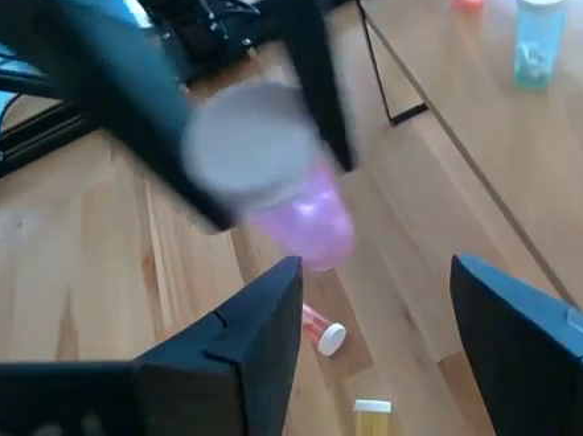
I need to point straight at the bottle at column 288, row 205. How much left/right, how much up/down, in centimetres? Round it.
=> 2cm to the left and 2cm up to line up with the bottle at column 288, row 205.
